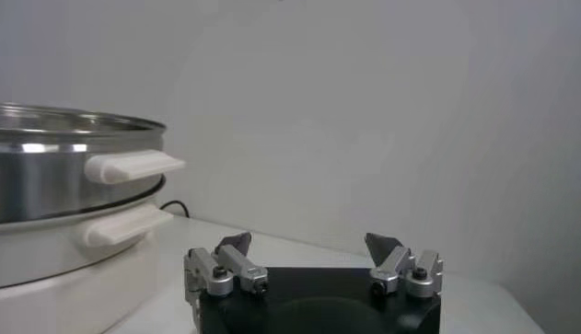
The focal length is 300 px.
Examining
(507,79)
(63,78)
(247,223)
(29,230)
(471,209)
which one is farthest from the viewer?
(63,78)

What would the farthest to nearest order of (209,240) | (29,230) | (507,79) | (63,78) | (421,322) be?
(63,78)
(209,240)
(507,79)
(29,230)
(421,322)

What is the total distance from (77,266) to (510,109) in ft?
2.03

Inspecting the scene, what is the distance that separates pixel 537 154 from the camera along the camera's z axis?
1.568 feet

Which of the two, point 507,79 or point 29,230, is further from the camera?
point 507,79

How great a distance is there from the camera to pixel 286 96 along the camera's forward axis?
1.920 feet

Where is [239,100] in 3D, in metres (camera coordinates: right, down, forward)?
(-0.103, -0.135, 0.615)

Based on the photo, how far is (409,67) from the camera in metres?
0.51

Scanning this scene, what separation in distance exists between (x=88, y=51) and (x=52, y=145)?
57.9 cm

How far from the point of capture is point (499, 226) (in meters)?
0.51

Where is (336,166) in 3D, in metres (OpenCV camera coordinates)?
(0.088, -0.002, 0.572)

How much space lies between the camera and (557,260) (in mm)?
495

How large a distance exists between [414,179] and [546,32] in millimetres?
296

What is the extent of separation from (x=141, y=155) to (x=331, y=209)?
376mm

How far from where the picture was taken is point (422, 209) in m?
0.54

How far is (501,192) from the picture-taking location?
50.1 centimetres

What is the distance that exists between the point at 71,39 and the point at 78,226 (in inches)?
25.10

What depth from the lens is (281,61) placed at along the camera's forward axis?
0.58 meters

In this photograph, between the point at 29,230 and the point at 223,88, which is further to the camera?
the point at 223,88

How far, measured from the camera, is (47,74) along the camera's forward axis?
0.73 metres

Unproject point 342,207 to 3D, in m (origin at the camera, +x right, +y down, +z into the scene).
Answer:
(0.100, 0.078, 0.581)

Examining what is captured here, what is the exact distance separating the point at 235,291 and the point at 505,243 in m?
0.55

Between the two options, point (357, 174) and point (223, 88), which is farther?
point (223, 88)
